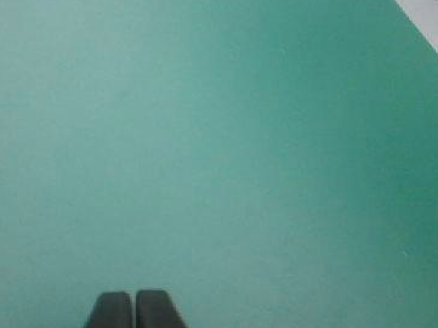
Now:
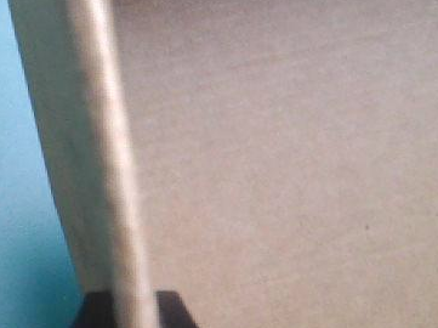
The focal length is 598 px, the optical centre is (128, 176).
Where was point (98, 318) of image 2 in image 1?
on the gripper
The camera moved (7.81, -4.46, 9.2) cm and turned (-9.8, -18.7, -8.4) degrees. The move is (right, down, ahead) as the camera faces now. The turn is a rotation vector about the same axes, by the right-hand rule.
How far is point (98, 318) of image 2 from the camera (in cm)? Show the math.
In image 1: it moves with the camera, so can't triangulate
Depth ≈ 10.2 cm
